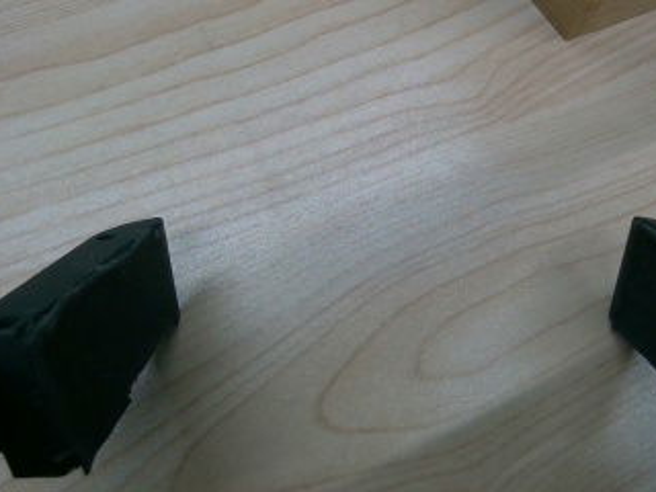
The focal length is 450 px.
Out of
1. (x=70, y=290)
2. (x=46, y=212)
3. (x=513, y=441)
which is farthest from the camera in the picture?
(x=46, y=212)

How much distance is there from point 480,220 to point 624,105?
0.178 feet

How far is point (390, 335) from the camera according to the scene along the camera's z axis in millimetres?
95

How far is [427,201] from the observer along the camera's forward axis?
0.346 feet

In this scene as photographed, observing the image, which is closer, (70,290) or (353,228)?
(70,290)

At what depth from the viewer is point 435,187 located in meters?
0.107

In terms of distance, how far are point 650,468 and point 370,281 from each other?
0.067m

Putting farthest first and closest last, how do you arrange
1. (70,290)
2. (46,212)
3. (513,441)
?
1. (46,212)
2. (513,441)
3. (70,290)

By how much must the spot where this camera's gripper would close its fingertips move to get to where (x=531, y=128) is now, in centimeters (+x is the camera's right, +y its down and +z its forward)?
(3.4, -3.3, 0.1)

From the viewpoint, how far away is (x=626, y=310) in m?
0.084

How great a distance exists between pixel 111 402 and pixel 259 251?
0.046 metres

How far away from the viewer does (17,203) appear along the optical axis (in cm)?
11.2

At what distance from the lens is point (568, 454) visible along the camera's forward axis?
8.4cm

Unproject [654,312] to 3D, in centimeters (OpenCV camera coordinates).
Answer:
(5.6, 1.1, 7.1)

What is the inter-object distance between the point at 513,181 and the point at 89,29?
0.125 meters

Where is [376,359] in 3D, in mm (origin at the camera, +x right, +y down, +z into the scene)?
(10, 24, 93)

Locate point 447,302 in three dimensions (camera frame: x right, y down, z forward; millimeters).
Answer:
(27, 12, 97)

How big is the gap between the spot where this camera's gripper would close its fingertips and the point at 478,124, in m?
0.040

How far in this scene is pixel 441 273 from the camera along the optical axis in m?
0.099

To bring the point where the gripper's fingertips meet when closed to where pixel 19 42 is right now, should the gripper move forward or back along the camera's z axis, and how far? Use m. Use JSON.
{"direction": "forward", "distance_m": 0.021}

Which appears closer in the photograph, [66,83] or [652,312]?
[652,312]

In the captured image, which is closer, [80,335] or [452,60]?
[80,335]

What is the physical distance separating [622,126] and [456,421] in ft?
0.286

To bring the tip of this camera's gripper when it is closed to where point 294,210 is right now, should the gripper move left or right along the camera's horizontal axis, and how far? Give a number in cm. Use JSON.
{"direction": "left", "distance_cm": 2.7}

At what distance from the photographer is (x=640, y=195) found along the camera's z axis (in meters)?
0.103

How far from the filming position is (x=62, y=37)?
0.430 ft

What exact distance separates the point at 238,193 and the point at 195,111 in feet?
0.091
